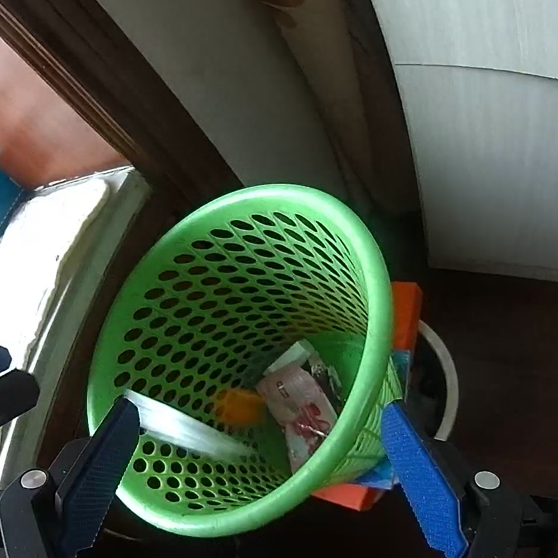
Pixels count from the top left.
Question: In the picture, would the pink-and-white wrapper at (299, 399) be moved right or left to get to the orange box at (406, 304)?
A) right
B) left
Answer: A) right

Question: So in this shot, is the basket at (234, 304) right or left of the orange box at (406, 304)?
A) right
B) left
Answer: B) left

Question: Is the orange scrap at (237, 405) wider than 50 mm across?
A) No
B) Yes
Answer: B) Yes

